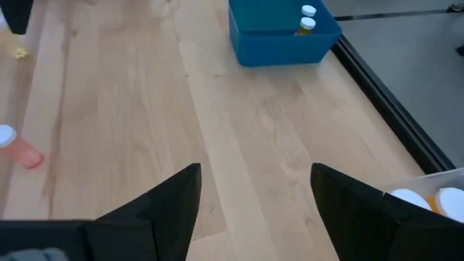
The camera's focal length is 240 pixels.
the white cap @ <450, 195> relative to the jaws, all three axes please
22.0 cm to the right / 9.4 cm down / 11.2 cm forward
Give the distance from the end effector fingertips to the blue bin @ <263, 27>.
around 44.7 cm
How far must you still advance to be level with the pink bottle?
around 13.7 cm
is the gripper right of the pink bottle
Return a boolean.
true
